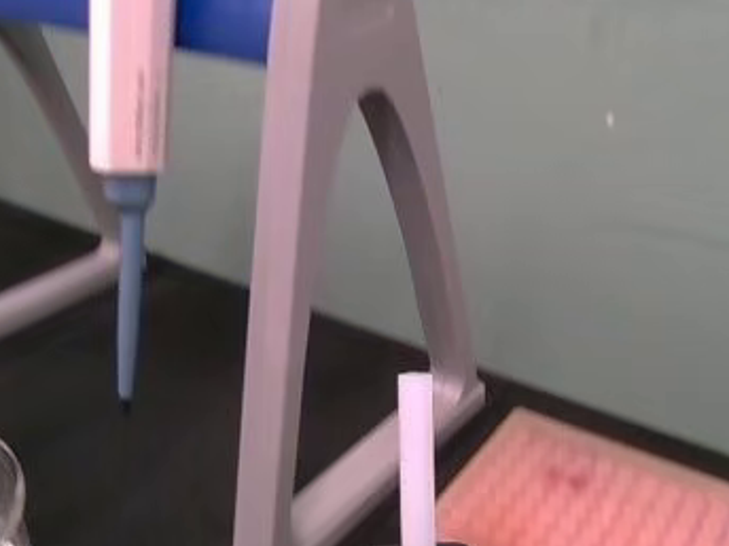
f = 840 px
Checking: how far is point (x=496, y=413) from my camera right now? Around 43.4 cm
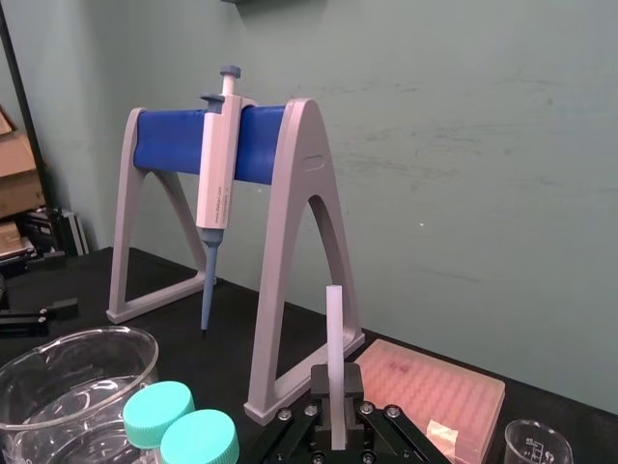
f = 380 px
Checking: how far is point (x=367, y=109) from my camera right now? Around 68.5 cm
